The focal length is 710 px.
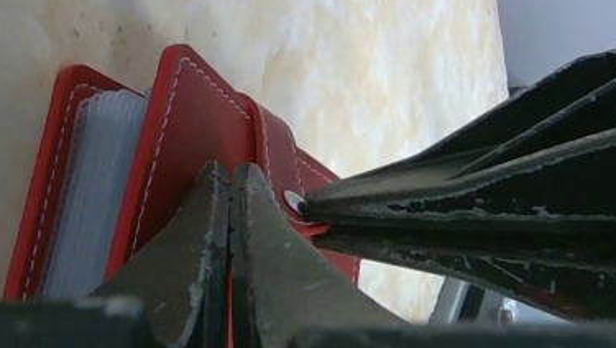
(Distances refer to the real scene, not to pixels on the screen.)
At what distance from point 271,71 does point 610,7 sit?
419 mm

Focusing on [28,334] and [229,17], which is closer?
[28,334]

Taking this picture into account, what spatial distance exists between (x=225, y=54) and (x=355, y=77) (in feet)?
0.31

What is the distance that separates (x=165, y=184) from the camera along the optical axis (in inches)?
5.19

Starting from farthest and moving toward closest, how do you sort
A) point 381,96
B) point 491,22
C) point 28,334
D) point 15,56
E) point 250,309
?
point 491,22, point 381,96, point 15,56, point 250,309, point 28,334

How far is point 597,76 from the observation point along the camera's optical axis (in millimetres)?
166

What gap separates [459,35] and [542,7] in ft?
0.62

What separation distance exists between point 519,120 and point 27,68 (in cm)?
10.9

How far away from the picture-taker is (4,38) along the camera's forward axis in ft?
0.42

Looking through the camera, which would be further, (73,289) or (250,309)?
(73,289)

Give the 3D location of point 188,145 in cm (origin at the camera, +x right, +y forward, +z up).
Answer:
(-2.4, 13.9, 0.6)

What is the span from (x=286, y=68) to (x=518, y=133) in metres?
0.09

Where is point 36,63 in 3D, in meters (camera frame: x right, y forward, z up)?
(-0.054, 0.135, 0.022)

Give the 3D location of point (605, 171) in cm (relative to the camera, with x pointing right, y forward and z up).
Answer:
(4.8, 12.2, 0.1)

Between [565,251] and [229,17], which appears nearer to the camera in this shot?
[565,251]

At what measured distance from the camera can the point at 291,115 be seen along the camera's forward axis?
0.768ft

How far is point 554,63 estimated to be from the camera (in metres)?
0.59

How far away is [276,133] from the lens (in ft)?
0.56

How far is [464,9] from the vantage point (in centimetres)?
42.6

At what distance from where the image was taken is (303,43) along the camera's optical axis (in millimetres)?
239

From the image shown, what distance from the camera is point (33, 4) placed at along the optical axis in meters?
0.13

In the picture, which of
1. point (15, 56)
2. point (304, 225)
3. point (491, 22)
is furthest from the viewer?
point (491, 22)

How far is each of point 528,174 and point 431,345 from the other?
10.2cm
